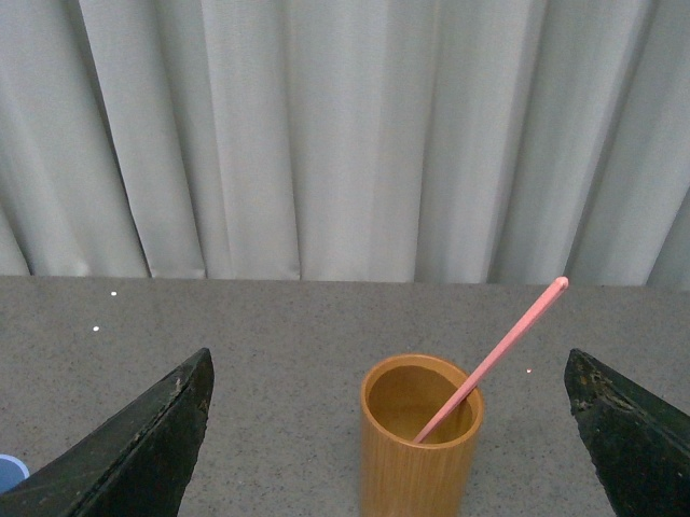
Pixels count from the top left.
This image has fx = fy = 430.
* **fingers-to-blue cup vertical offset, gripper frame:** Down 19.7 centimeters
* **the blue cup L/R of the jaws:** Left
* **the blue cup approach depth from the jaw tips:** 10.5 centimeters
